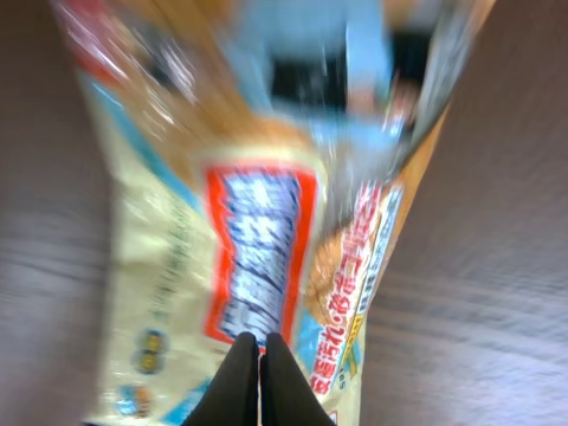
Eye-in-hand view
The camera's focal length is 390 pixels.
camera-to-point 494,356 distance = 6.7 in.
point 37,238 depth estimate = 7.6 in.
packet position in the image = 239,225
